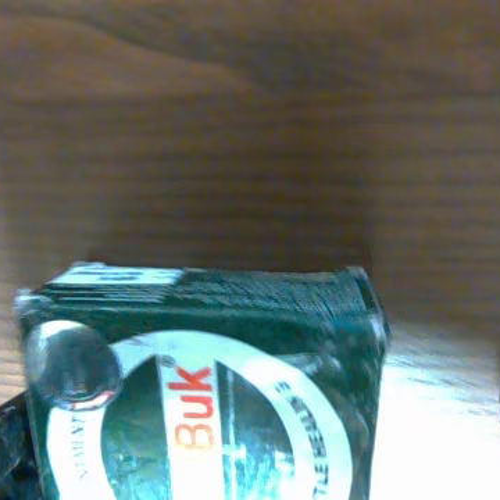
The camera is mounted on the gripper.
- Fingertips to the teal packet, what's the distance? Measure in inches.
- Around 1.1 inches
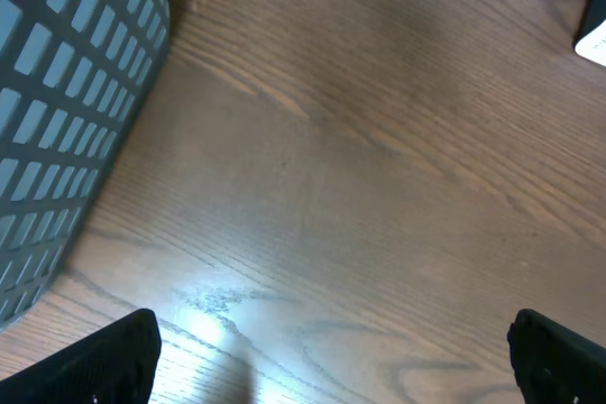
- Fingertips to the grey slatted basket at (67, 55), what's the distance? Measure in inches.
- Around 9.0 inches
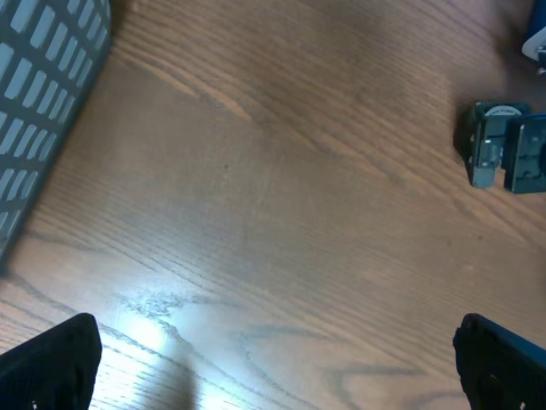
- Fingertips to the grey slatted basket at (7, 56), what's the distance? Measure in inches.
- Around 9.0 inches
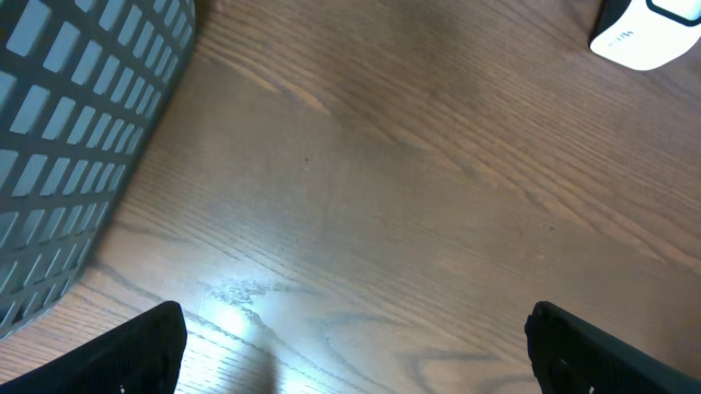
- Fingertips to the grey slatted basket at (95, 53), what's the distance? Measure in inches.
- Around 9.0 inches
